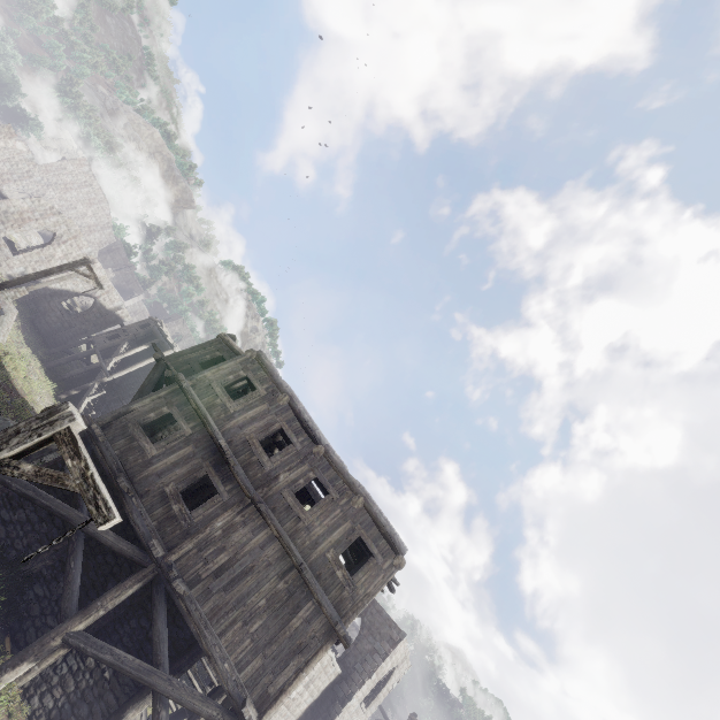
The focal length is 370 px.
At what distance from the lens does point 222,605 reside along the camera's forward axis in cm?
1009

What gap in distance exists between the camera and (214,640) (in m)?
9.69

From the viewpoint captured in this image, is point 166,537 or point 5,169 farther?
point 5,169

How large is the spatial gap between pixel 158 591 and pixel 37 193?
60.7 meters

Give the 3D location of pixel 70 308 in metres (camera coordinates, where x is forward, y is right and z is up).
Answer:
(45.67, -36.08, 6.31)

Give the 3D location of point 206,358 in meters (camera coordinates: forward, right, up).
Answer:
(15.65, -6.57, 0.05)

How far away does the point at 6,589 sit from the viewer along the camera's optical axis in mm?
9964

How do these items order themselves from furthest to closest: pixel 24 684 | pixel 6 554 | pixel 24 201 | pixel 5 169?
pixel 5 169
pixel 24 201
pixel 6 554
pixel 24 684

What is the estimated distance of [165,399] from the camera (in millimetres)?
12181

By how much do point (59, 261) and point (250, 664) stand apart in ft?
134

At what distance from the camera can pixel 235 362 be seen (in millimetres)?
13569

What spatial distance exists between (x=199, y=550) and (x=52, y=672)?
16.2 ft

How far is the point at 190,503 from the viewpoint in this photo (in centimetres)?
1703

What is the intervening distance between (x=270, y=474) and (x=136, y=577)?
430cm

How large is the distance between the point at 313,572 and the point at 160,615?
162 inches

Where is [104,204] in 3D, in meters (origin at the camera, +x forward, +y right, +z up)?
(52.43, -36.70, 22.22)

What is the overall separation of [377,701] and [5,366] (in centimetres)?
3281

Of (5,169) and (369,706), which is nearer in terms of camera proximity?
(369,706)

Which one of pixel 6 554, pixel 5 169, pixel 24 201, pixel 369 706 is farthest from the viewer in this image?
pixel 5 169

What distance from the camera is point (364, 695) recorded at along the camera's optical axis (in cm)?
2399

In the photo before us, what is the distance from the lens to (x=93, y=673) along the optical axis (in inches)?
406

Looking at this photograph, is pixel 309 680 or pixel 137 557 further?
pixel 309 680

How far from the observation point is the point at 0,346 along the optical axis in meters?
22.0
